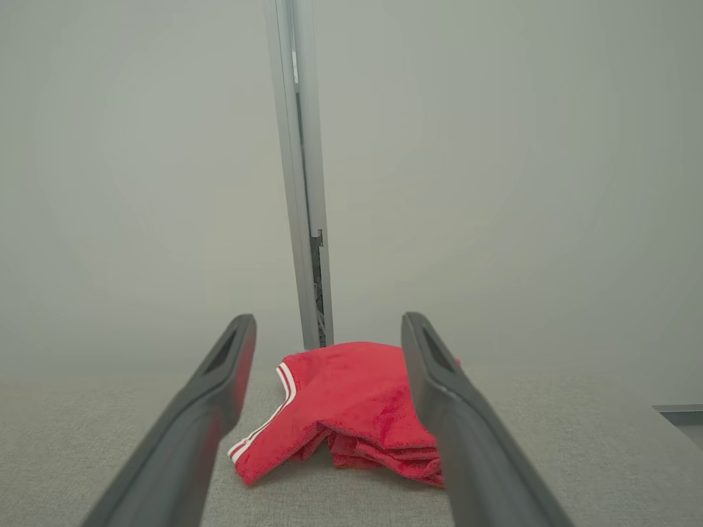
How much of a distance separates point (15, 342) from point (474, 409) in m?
1.088

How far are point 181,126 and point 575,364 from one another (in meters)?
0.916

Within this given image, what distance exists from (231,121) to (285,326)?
0.419m

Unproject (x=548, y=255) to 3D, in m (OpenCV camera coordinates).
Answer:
(0.370, -0.014, 0.710)

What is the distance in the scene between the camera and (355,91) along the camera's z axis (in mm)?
621

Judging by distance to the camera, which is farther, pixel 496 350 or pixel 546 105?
pixel 496 350

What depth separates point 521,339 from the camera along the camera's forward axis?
0.772m

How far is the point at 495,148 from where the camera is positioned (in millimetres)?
647

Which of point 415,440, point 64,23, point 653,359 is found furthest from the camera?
point 653,359

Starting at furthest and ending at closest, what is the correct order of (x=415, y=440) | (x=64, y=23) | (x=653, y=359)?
(x=653, y=359) → (x=64, y=23) → (x=415, y=440)

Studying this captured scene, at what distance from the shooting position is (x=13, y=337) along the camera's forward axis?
773mm

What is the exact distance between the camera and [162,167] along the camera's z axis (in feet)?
2.151

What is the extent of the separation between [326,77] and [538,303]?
586 millimetres

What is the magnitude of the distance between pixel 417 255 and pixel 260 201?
320mm

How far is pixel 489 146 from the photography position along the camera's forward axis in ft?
2.120

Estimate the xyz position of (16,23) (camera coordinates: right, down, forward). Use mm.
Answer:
(-586, -424, 562)

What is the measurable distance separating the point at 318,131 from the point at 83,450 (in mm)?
565

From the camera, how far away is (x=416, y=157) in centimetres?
65.5

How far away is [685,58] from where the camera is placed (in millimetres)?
590

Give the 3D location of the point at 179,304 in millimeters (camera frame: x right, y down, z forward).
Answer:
(-364, 87, 744)

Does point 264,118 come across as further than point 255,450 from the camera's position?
Yes

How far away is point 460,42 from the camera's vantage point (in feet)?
1.950
